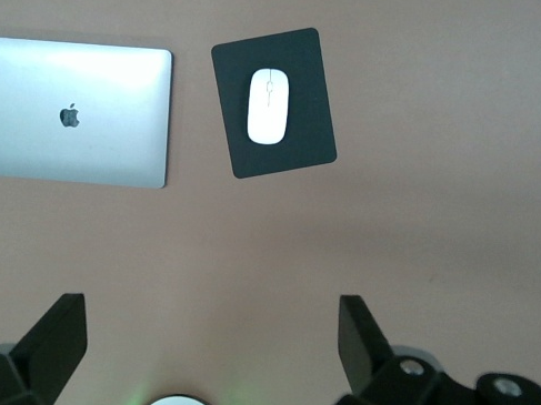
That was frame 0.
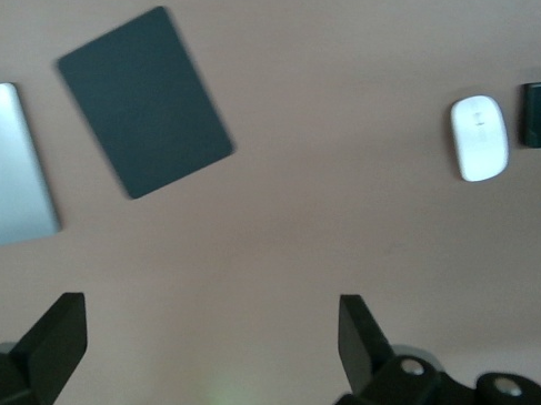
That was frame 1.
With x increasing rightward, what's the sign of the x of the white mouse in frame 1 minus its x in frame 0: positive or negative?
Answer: positive
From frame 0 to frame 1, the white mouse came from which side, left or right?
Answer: left
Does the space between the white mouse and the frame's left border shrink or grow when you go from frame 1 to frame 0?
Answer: shrink
